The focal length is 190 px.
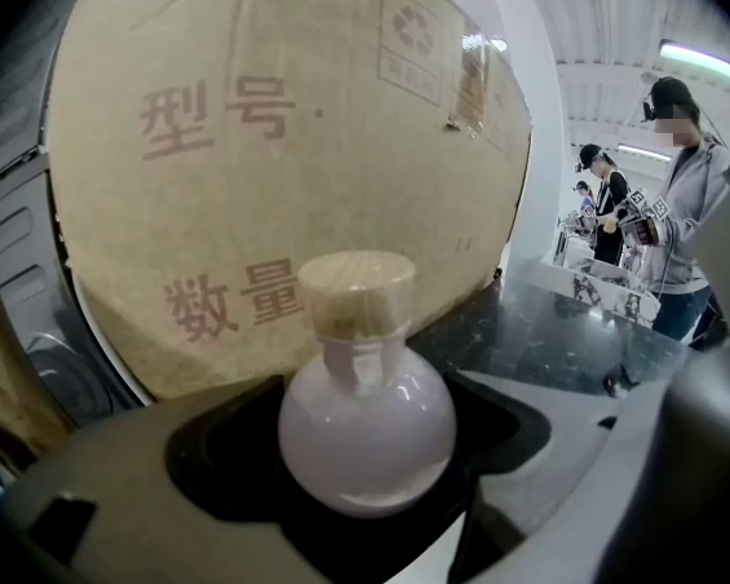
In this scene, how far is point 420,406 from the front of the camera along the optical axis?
76 mm

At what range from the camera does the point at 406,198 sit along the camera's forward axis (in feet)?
0.357

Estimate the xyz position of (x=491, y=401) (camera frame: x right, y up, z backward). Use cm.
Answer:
(5.1, -4.5, -6.6)

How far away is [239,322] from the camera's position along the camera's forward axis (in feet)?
0.275

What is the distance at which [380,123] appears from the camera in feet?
0.251

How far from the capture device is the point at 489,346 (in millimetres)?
161

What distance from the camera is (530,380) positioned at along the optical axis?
0.128m

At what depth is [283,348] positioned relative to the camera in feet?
0.344

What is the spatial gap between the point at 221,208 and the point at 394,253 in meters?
0.098

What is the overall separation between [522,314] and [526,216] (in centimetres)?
114.1

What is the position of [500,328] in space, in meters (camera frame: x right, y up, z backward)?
(0.145, -0.041, -0.183)

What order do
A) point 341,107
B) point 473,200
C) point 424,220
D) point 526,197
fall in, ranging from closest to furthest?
1. point 341,107
2. point 424,220
3. point 473,200
4. point 526,197

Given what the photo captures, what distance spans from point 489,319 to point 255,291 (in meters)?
0.227

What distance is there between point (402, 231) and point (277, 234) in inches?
2.99

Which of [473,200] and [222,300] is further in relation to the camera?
[473,200]

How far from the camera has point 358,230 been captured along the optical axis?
10.0 centimetres

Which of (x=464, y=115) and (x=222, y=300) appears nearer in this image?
(x=222, y=300)

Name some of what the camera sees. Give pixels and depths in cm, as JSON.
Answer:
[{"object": "bottle", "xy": [367, 414], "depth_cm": 7.2}]
